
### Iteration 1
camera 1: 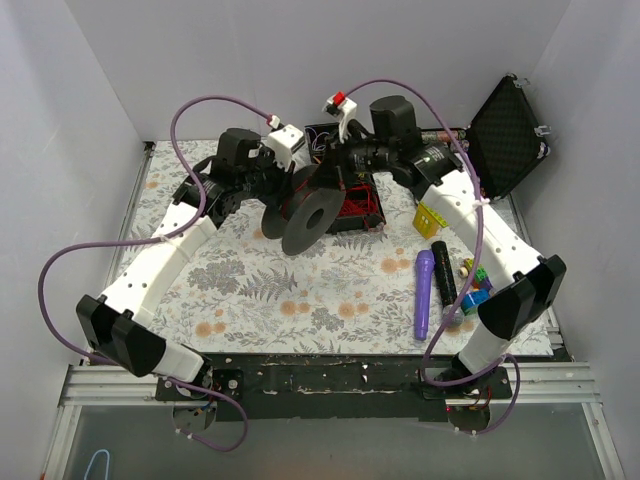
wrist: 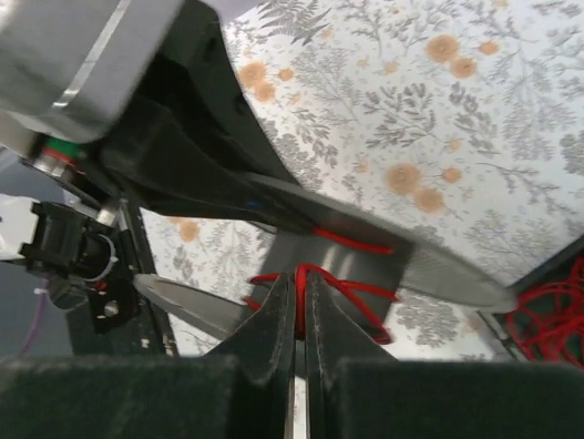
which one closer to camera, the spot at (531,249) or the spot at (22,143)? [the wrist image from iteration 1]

the spot at (22,143)

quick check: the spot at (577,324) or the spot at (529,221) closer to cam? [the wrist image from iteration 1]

I'd say the spot at (577,324).


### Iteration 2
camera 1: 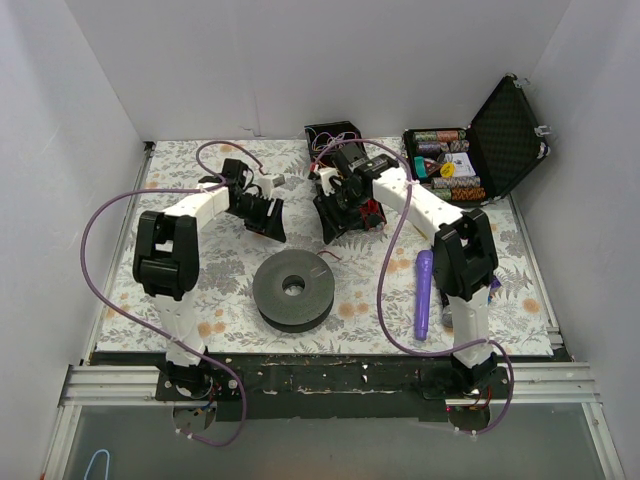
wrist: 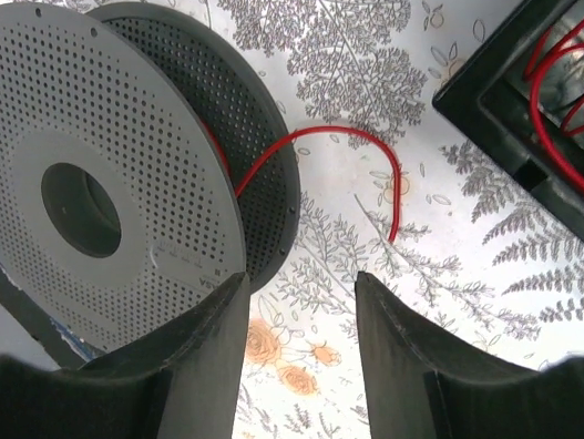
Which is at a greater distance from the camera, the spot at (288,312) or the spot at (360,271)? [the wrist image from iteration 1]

The farther one is the spot at (360,271).

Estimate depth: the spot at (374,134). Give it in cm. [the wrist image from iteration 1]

Approximately 53.9 cm.

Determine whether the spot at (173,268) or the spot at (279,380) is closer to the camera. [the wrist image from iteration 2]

Going with the spot at (173,268).

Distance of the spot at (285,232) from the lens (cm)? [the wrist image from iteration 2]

About 26.0 cm.

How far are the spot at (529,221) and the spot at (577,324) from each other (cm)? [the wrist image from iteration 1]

approx 11.3 cm

